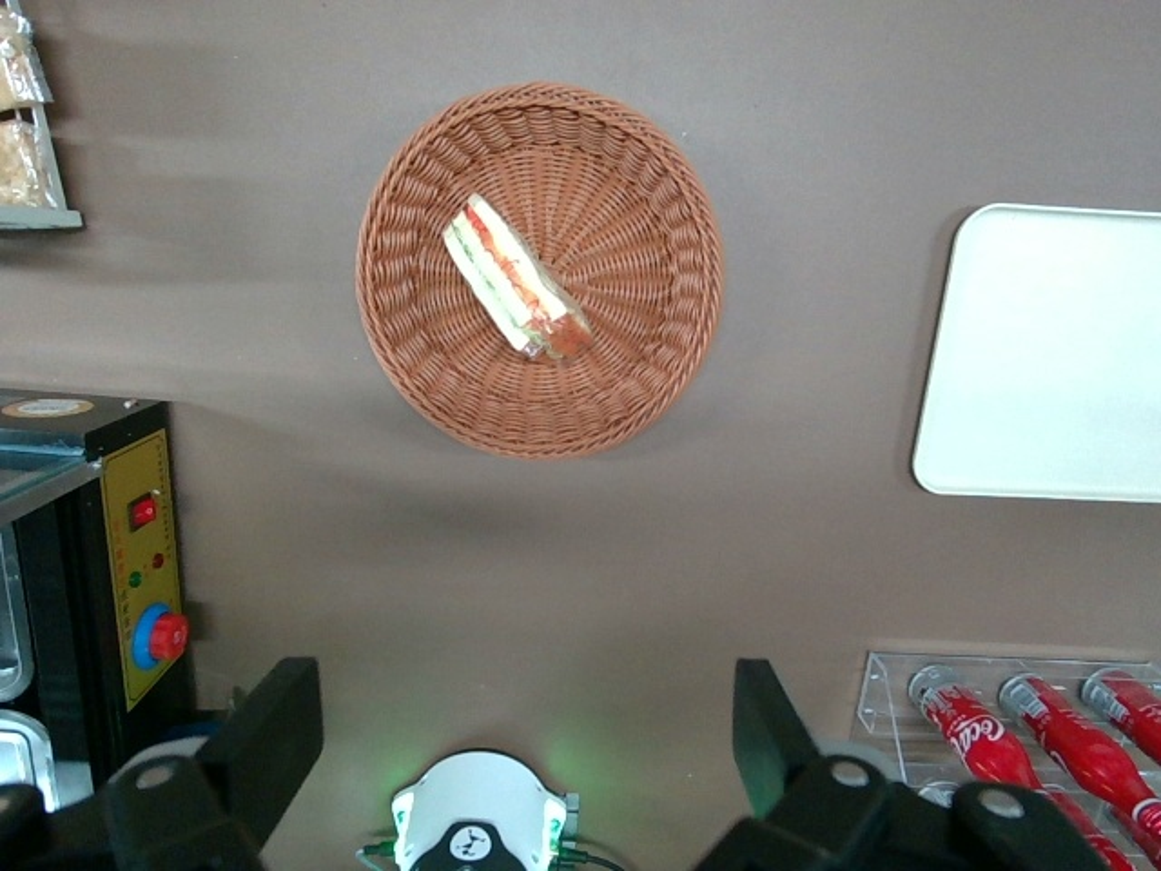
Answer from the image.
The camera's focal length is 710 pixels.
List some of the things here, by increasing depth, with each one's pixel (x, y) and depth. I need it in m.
plastic bread package: [528, 307], 0.505 m
black toaster oven: [95, 666], 0.564 m
round wicker basket: [603, 196], 0.587 m
red soda bottle: [984, 744], 0.628 m
red soda bottle: [1085, 752], 0.634 m
white tray: [1045, 372], 0.650 m

